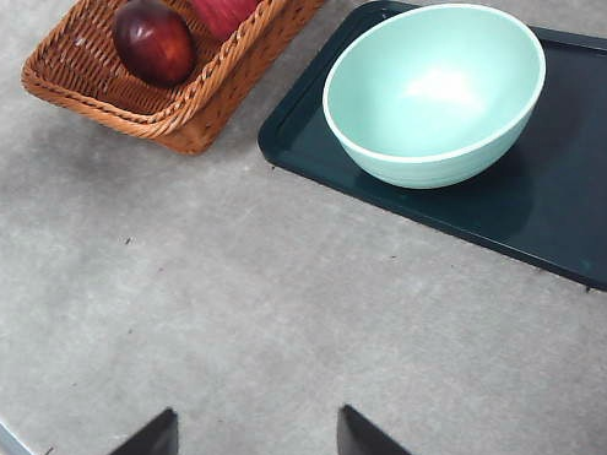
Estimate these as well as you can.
The flat dark tray near (575, 207) sits 26.8 cm from the gripper's fingertips.
To aim the arm at the smooth mint-green bowl near (429, 92), jog it 11.6 cm to the right and 6.3 cm up.
Compared with the fingertips, the plum near (153, 41) sits off to the side by 7.8 cm to the left.
The gripper's vertical error to the plum near (153, 41), expressed in its own frame, is 9.8 cm up.
